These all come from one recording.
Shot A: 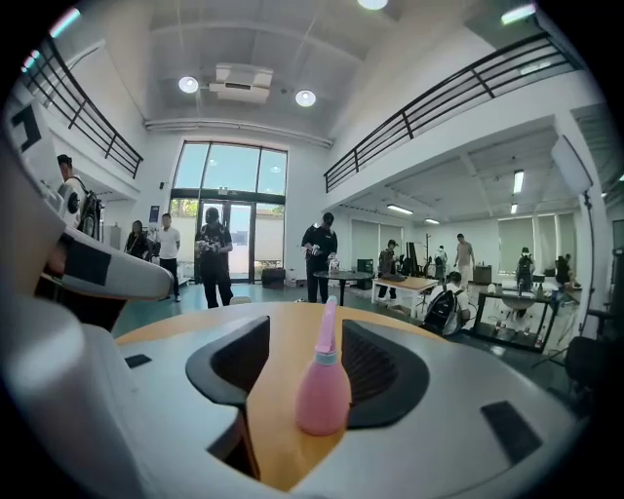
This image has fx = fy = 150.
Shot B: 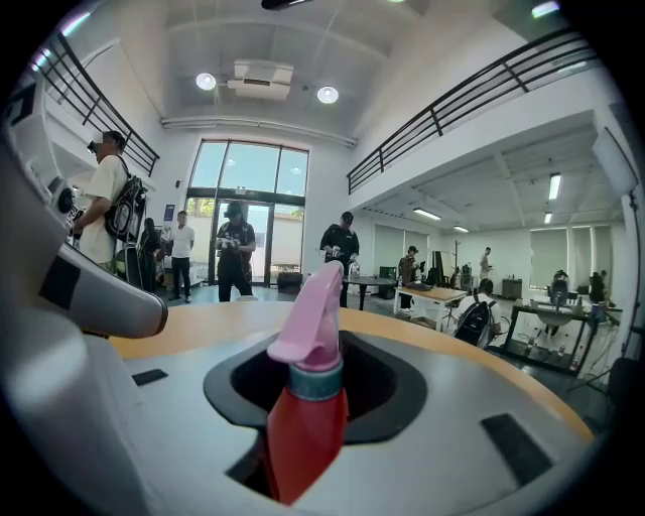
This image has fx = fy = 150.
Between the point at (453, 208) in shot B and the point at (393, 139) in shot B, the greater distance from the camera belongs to the point at (453, 208) in shot B.
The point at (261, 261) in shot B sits 3.31 m from the camera.
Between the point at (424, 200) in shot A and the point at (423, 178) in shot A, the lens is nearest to the point at (423, 178) in shot A.
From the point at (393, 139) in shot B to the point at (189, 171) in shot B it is 4.40 m.
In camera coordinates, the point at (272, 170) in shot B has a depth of 3.33 m.
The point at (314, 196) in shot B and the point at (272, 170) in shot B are 1.23 m apart.
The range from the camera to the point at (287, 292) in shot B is 3.04 m.
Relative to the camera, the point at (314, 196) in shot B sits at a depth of 3.48 m.
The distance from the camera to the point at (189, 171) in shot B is 2.64 m.
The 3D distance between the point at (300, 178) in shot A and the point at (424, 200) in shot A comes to 3.12 m.
